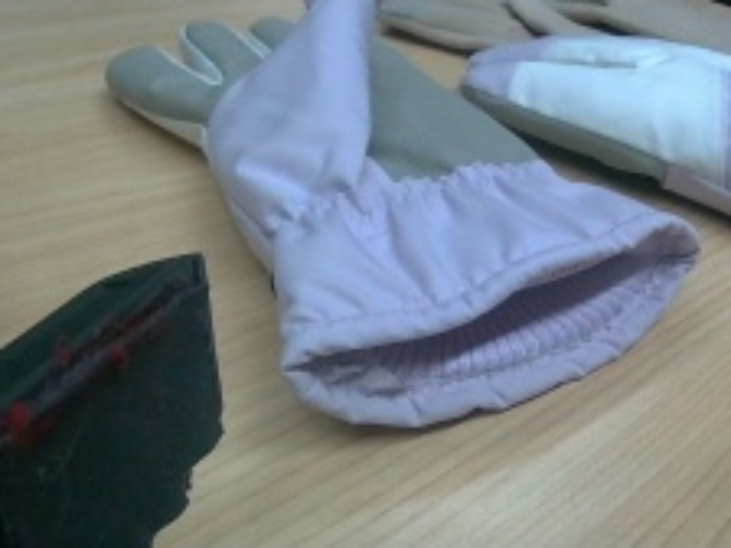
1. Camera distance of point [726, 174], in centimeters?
23.5 centimeters
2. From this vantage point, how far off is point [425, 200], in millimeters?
196 millimeters
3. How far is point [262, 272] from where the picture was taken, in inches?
8.7 inches
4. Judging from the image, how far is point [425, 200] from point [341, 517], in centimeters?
8.7 centimeters
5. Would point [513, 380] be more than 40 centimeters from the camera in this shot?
nope
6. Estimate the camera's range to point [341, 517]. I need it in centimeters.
15.0 centimeters
